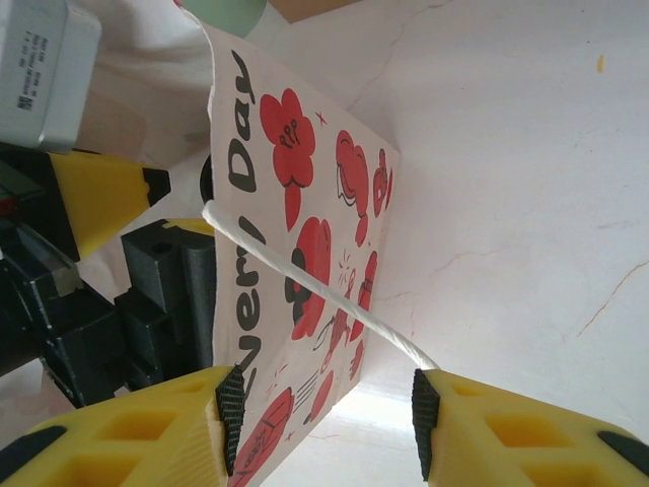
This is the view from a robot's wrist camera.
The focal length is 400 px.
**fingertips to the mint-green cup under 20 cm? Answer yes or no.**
No

